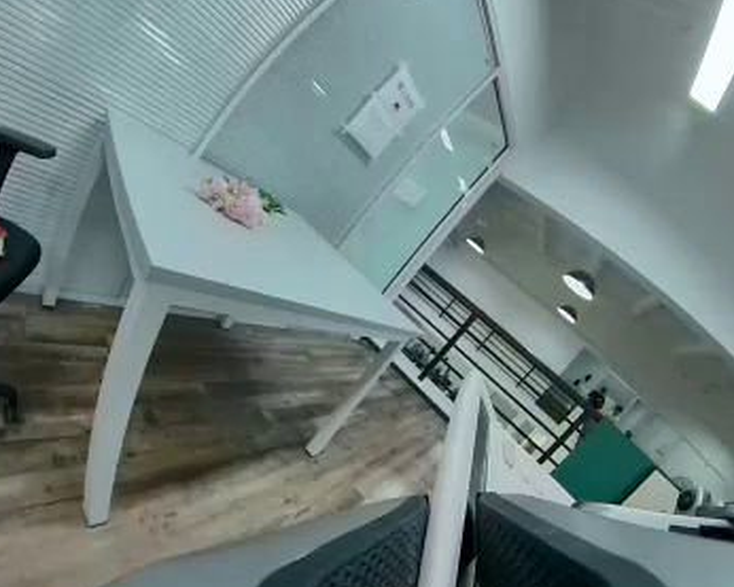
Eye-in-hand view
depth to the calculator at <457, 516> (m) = 0.08
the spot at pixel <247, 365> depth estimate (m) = 1.74
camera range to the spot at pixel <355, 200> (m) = 2.11
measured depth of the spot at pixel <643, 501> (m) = 1.66
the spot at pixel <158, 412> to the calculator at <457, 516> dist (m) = 1.37
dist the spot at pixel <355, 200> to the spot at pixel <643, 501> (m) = 3.30
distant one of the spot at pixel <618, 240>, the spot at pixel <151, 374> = spot at pixel <618, 240>
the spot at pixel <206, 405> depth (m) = 1.30
